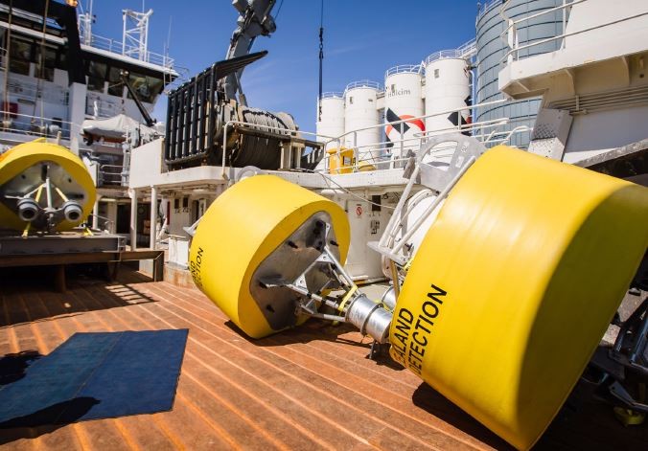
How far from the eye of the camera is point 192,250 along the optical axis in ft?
17.5

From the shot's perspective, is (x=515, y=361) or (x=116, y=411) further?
(x=116, y=411)

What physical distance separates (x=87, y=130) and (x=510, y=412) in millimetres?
21777

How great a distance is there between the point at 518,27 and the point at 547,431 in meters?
19.5

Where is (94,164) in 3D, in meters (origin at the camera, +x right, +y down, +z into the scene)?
(-9.90, -2.65, 15.81)

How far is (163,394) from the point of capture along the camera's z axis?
134 inches

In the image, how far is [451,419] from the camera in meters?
3.14

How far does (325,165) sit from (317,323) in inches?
241

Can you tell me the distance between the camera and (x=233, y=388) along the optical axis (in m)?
3.61

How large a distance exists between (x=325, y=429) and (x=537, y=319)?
1845mm

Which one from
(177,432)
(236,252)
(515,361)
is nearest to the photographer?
(515,361)

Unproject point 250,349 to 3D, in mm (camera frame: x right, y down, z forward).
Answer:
(-935, 1589, 4676)

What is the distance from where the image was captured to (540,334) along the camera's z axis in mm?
2146

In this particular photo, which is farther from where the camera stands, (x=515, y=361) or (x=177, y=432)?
(x=177, y=432)

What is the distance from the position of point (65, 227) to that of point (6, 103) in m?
12.3

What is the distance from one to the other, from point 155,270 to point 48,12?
21.2m

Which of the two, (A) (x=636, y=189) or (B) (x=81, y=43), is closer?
(A) (x=636, y=189)

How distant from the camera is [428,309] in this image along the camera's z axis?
8.47 feet

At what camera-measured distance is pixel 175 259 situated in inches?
377

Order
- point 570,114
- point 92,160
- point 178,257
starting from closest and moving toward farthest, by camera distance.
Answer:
point 570,114 < point 178,257 < point 92,160

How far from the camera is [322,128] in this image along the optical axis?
96.4 ft

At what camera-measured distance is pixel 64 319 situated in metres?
5.84

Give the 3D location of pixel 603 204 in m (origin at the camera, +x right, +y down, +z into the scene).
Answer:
(1.72, -0.13, 2.26)
